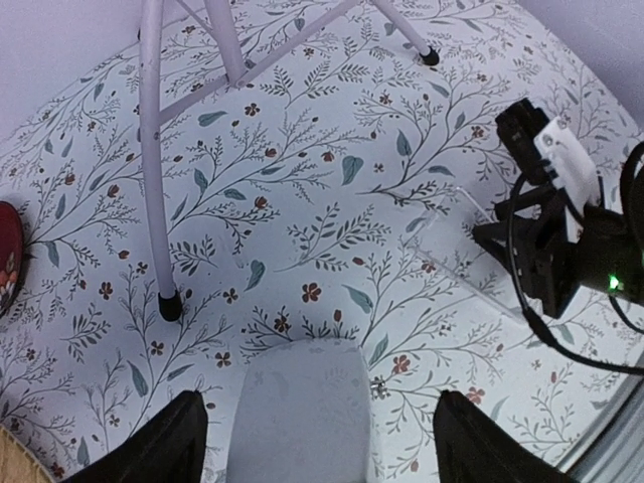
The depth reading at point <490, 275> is 28.5 centimetres.
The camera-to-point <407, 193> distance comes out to 31.0 centimetres.
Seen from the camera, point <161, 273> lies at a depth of 24.2 centimetres.
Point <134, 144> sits 33.4 centimetres from the camera.
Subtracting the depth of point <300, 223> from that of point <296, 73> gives 5.6 centimetres.
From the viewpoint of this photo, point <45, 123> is 35.4 centimetres away.
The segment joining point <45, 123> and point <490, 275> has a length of 57.4 centimetres.
